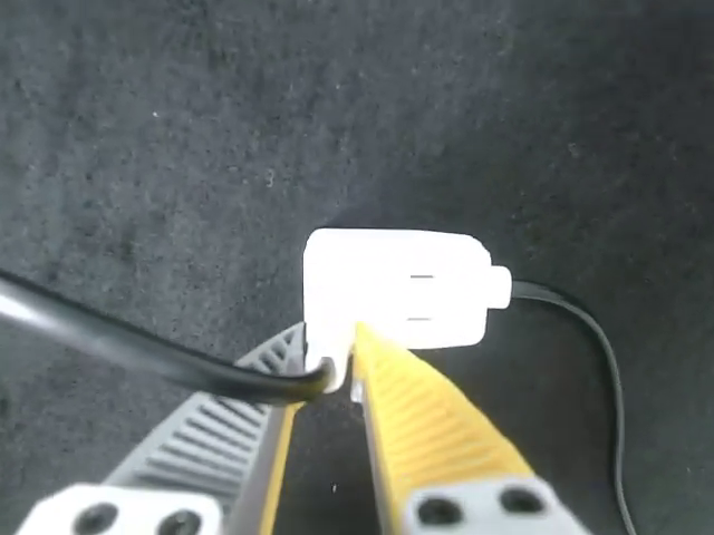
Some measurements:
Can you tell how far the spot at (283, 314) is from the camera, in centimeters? 15.5 cm.
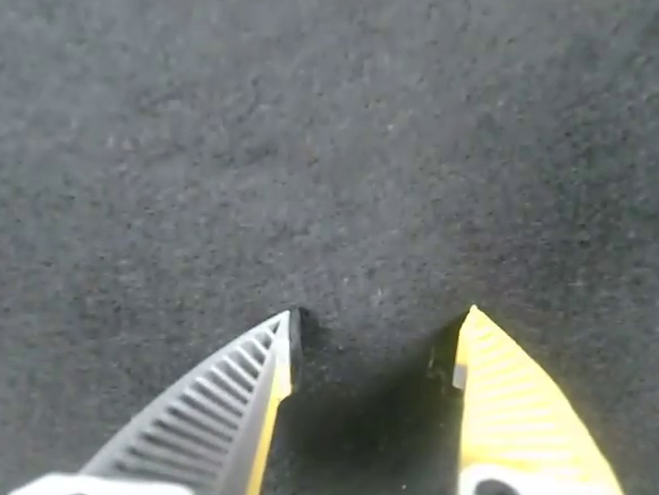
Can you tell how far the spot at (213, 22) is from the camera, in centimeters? 9.8 cm.
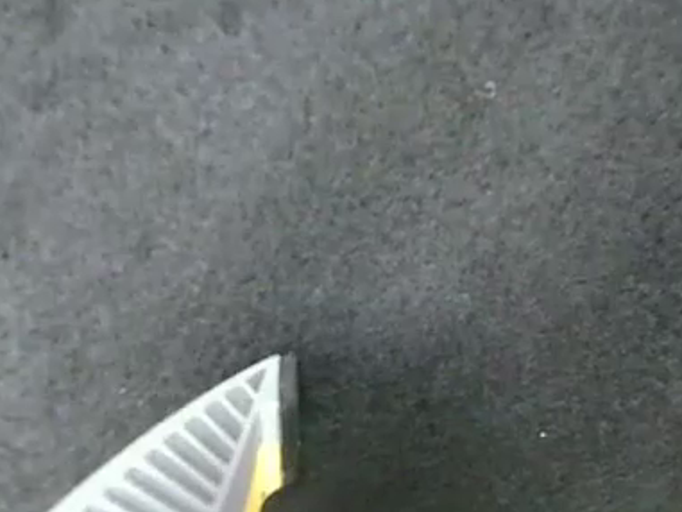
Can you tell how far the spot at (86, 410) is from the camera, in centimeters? 11.0 cm.
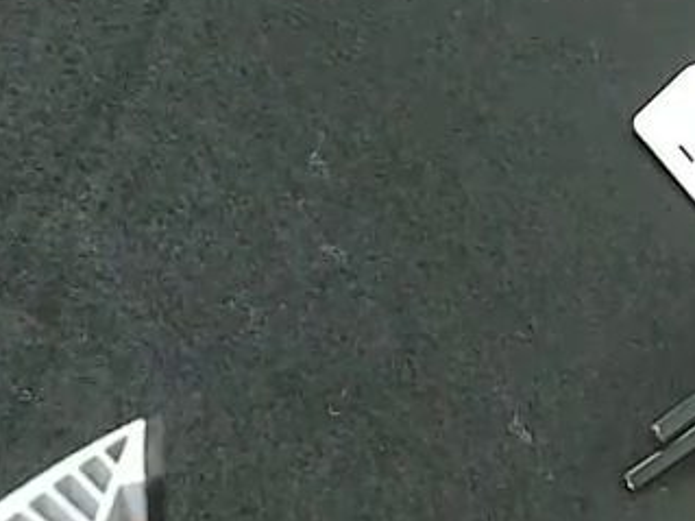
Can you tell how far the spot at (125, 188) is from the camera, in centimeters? 23.9 cm.
